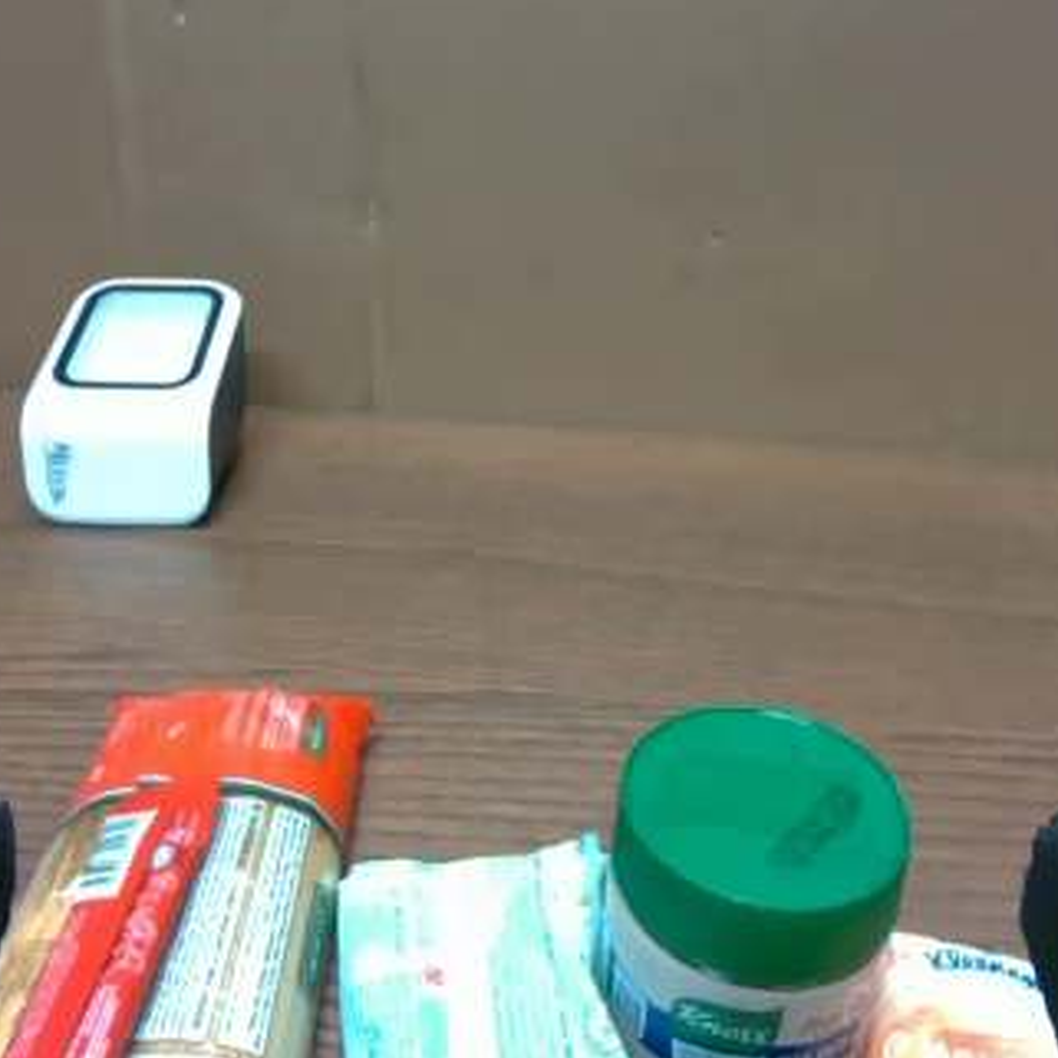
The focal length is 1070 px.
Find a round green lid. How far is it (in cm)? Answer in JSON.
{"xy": [766, 832], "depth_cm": 23.2}
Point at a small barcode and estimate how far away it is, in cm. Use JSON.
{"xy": [100, 884], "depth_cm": 26.9}
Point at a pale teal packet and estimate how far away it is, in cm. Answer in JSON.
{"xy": [466, 934], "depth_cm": 27.7}
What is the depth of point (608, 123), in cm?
56.0
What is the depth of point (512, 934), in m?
0.28
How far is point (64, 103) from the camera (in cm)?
60.2
